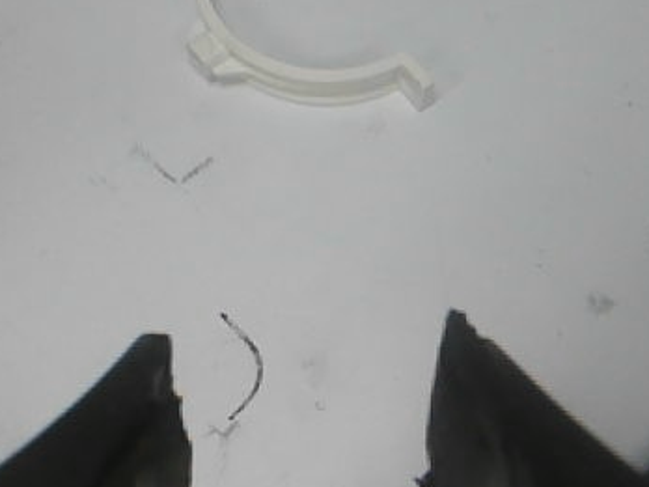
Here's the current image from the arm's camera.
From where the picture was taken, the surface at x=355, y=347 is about 35.6cm away.
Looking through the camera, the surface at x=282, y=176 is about 38.4cm away.
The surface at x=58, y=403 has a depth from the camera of 34.8cm.
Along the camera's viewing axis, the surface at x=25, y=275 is 36.7cm out.
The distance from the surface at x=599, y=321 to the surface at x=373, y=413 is 9.5cm.
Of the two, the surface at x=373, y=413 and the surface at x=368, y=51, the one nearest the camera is the surface at x=373, y=413.
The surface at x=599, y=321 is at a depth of 35.9cm.
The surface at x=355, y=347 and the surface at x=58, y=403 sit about 11.4cm from each other.
